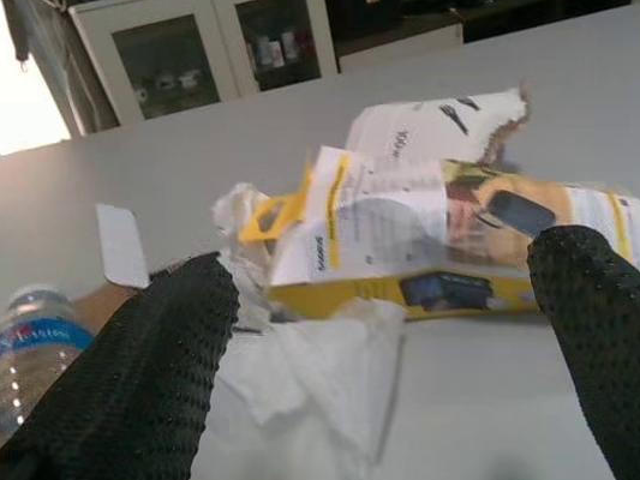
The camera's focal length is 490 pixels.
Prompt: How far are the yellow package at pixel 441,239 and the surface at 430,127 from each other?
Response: about 13.1 centimeters

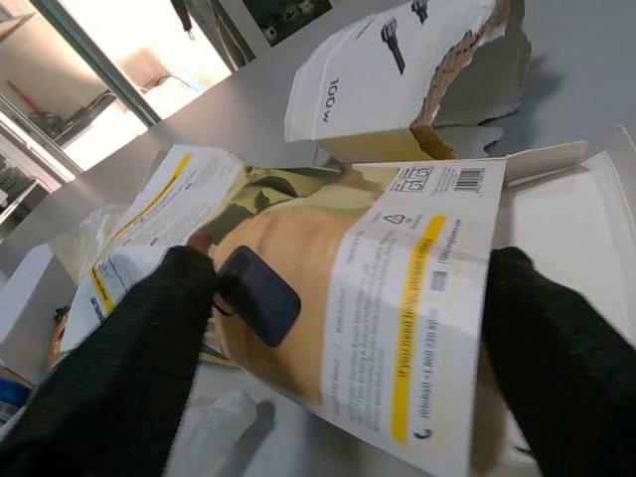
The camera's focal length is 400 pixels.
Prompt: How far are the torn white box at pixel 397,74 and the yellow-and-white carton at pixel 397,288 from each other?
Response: about 10.1 centimeters

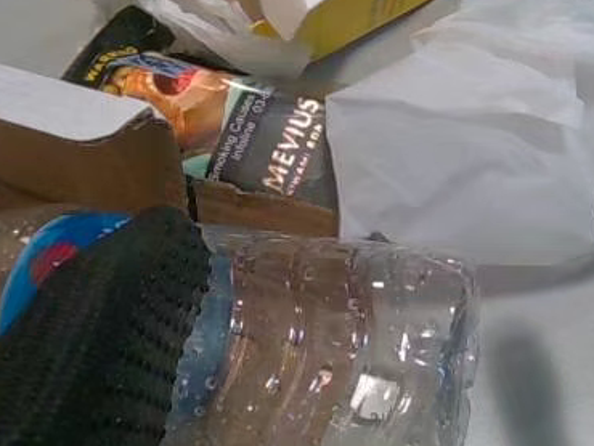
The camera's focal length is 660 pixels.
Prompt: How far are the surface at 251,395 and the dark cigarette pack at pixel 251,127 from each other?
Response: about 7.4 centimeters

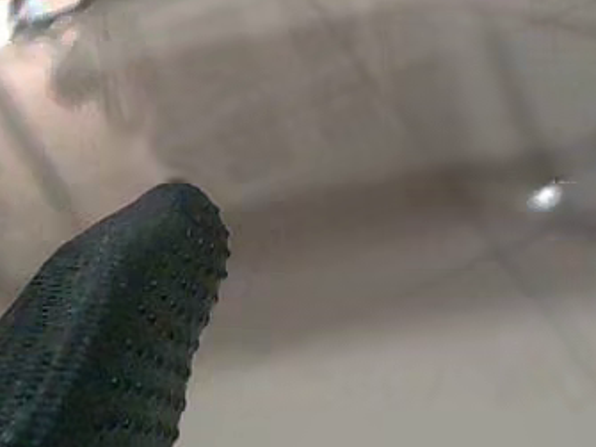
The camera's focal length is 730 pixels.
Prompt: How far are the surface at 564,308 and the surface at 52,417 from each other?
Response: about 95.7 centimeters

